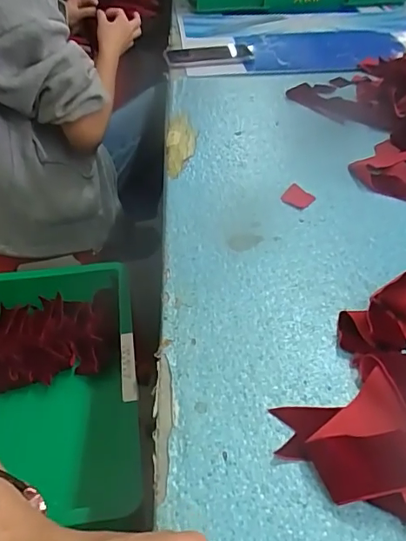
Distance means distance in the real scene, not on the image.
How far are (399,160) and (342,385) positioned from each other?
35.4 centimetres

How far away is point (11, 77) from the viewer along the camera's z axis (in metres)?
0.69

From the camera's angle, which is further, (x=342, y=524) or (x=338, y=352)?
(x=338, y=352)

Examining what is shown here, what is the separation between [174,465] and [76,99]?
0.59 m

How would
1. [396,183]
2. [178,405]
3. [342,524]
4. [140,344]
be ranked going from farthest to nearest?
[140,344], [396,183], [178,405], [342,524]

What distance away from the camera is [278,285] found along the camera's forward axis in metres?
0.45

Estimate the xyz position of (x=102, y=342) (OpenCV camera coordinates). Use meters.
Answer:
(-0.139, 0.099, 0.674)

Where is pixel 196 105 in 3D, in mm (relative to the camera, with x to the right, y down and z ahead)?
(-10, -259, 776)

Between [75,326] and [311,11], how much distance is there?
0.93 metres

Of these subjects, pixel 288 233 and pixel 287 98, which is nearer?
pixel 288 233

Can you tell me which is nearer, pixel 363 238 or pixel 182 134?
pixel 363 238

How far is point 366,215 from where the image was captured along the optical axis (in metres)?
0.54

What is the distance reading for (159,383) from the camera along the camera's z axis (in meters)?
0.36

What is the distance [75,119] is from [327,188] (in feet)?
1.35

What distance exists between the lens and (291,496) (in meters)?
0.30

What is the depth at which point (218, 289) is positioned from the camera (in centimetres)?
44.2

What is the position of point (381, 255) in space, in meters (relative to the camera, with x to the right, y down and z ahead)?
(0.172, -0.014, 0.482)

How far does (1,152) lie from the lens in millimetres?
766

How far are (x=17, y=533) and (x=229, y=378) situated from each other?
203 mm

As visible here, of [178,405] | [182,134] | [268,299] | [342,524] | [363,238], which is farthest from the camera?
[182,134]

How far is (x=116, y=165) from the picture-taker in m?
0.96

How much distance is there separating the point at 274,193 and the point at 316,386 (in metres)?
0.28

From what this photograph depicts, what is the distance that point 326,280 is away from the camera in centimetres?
45.3
